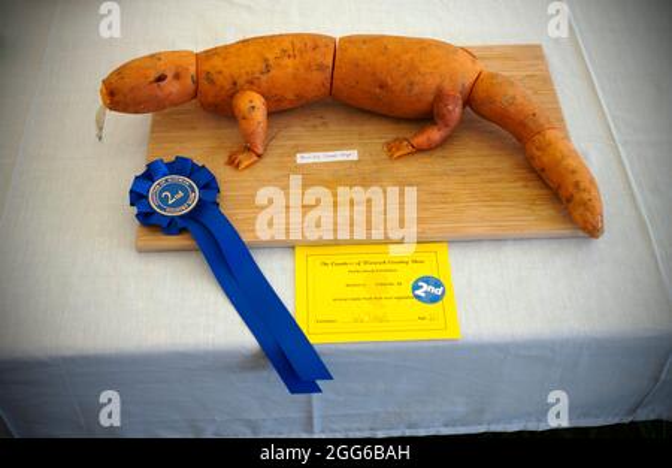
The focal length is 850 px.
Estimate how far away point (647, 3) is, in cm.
111.3
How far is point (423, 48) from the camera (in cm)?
88.3
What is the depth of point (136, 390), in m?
0.845
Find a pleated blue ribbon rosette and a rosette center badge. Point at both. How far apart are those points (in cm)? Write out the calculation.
Pleated blue ribbon rosette: at (229, 263), depth ≈ 83.0 cm
Rosette center badge: at (173, 195), depth ≈ 85.4 cm
Difference in the image plane ≈ 9.0 cm
Depth difference = 85.4 − 83.0 = 2.4 cm
Total distance = √(difference in the image plane² + depth difference²) = √(9.0² + 2.4²) = 9.3 cm
